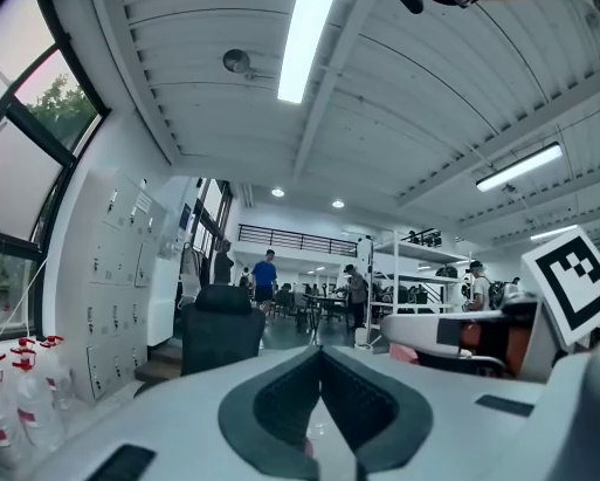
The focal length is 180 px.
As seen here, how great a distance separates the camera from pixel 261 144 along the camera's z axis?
2.23m

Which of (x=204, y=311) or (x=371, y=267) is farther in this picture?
(x=371, y=267)

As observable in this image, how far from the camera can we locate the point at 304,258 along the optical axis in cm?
541.0

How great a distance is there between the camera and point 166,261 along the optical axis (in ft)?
6.43

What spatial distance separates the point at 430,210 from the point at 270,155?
313.5 centimetres

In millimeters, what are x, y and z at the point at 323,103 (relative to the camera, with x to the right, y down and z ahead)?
(184, -1264, 1420)

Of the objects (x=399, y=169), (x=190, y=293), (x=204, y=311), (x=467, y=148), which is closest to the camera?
(x=204, y=311)

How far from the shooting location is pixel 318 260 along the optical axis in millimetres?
5423

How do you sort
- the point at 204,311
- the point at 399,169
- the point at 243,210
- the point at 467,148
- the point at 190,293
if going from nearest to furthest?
1. the point at 204,311
2. the point at 467,148
3. the point at 399,169
4. the point at 190,293
5. the point at 243,210

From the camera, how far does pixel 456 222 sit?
3.11m

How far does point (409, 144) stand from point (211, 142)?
2.56 metres

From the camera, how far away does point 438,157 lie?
1815 millimetres

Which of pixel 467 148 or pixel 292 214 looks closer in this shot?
pixel 467 148

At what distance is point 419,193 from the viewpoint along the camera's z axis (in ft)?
7.95

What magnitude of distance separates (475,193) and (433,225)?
1.04m

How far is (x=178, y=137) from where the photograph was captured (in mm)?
2083

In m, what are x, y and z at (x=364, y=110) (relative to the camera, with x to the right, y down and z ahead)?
(0.615, -1.344, 1.535)

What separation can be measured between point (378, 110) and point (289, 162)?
1377mm

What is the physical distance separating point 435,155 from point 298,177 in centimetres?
189.6

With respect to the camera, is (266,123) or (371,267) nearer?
(266,123)

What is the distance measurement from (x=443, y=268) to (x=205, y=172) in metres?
4.30

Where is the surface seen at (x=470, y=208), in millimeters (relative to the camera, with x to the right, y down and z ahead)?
(3335, -732, 2577)

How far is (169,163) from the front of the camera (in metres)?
2.31
